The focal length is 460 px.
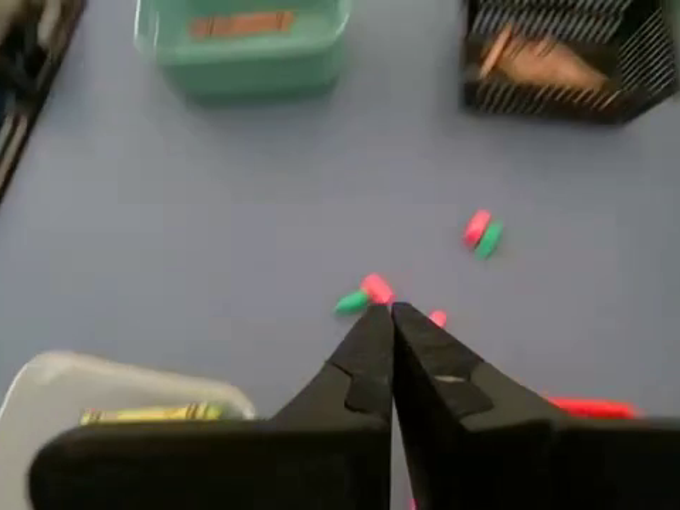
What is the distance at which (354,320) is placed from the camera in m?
0.306

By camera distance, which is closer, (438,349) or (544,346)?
(438,349)

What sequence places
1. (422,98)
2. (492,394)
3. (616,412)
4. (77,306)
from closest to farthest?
(492,394)
(616,412)
(77,306)
(422,98)

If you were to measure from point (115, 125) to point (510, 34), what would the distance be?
12.86 inches

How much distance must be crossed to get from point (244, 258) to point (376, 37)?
0.223 m

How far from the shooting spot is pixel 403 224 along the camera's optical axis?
0.330m

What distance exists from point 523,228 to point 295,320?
0.173 meters

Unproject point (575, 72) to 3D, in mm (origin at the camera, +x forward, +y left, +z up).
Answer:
(363, -187, 145)

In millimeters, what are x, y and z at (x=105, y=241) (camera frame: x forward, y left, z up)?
(331, 168, 10)

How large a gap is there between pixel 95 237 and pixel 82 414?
12.2cm

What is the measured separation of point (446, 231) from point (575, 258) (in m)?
0.091

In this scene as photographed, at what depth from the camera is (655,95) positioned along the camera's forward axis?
1.008 feet

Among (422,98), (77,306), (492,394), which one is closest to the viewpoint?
(492,394)

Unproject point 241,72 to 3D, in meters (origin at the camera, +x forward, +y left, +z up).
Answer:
(0.324, 0.069, 0.128)

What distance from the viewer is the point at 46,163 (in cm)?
35.6

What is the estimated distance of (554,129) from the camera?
357mm

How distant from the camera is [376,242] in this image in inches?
12.82

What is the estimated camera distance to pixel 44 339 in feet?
1.001

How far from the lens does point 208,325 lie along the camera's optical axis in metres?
0.306

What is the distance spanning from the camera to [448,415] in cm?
6.1

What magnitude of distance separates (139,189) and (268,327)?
0.484 ft

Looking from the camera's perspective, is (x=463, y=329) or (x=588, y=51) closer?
(x=463, y=329)
